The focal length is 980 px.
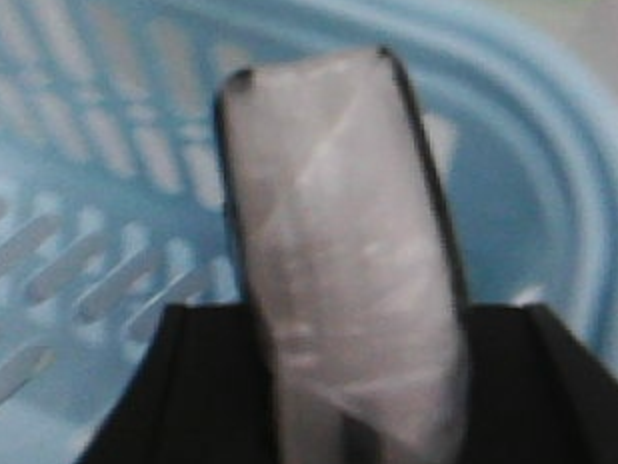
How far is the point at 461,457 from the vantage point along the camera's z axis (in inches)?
3.61

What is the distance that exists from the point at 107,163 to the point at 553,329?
0.297 m

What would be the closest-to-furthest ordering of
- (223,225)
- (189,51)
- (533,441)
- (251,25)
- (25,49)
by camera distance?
(533,441)
(251,25)
(189,51)
(25,49)
(223,225)

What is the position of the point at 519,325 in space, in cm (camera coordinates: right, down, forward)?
(2.3, 1.0, 10.8)

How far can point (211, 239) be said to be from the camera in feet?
1.293

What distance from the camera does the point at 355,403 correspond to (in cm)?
9.4

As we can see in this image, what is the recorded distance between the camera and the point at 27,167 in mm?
404

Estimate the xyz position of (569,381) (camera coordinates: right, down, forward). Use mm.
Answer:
(24, 14, 94)

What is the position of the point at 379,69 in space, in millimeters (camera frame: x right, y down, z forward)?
(7, -17, 103)

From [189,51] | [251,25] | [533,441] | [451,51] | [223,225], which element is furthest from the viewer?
[223,225]

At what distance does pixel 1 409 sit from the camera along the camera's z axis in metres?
0.379

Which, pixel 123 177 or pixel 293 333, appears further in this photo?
pixel 123 177

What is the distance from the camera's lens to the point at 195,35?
259 millimetres

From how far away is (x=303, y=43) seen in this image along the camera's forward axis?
0.793 ft

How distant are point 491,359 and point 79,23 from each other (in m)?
0.207

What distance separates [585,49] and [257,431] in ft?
1.220

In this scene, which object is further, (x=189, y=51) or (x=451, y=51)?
(x=189, y=51)

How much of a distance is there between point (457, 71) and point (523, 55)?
1.6 cm

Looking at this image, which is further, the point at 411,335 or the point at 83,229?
the point at 83,229

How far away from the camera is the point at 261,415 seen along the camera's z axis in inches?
3.75

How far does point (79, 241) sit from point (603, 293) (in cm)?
24.6

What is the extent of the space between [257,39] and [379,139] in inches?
6.08

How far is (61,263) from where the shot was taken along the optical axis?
0.396 meters
